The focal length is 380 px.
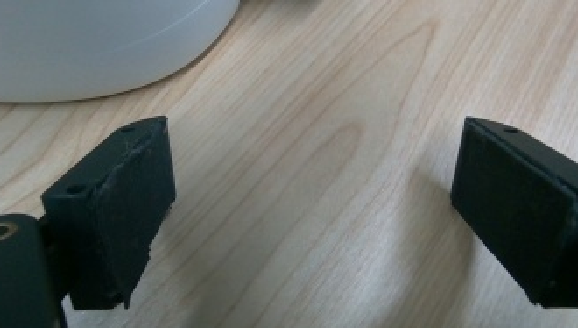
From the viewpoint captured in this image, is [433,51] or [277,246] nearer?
[277,246]

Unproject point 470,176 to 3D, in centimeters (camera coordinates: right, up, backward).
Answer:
(4.0, -0.3, -8.5)

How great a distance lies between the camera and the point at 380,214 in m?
0.101

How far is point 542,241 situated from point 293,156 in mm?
62

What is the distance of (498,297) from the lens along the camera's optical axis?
0.094m

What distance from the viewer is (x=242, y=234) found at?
99 mm

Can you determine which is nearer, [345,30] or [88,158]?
[88,158]

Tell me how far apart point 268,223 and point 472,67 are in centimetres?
8.2

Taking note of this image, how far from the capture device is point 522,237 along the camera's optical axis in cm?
6.9

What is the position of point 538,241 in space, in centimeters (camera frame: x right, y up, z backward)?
(4.3, -1.3, -6.5)

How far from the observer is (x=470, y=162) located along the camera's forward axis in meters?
0.084

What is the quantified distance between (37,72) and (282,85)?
67 millimetres

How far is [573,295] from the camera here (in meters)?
0.065

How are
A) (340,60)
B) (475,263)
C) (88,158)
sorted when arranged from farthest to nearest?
(340,60)
(475,263)
(88,158)

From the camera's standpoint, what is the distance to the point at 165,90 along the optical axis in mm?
115

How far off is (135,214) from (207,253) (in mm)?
26

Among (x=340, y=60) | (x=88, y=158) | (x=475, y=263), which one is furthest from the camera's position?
(x=340, y=60)

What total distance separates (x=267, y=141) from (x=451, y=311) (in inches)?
2.52

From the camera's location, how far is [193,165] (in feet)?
0.348

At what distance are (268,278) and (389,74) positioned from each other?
7.2 centimetres

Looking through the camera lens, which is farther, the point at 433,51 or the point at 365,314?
the point at 433,51

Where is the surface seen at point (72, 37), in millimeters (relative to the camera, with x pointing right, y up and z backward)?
(-53, 31, -91)

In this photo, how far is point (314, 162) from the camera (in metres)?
0.107
